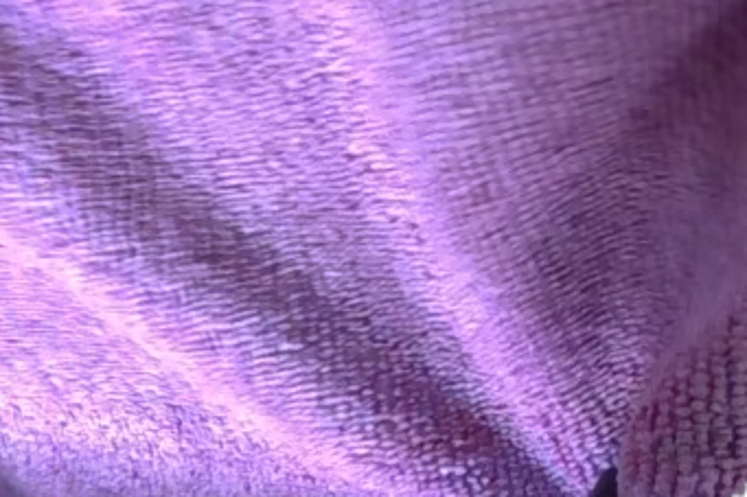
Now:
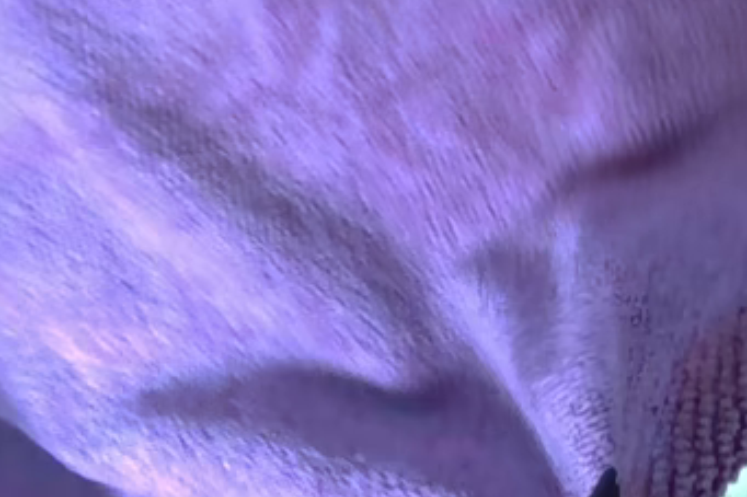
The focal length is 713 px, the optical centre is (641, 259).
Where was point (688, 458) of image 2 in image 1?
on the gripper
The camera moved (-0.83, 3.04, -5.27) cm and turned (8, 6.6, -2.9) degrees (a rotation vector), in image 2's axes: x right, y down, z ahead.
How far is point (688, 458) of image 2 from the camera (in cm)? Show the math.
In image 1: it moves with the camera, so can't triangulate
Depth ≈ 7.8 cm
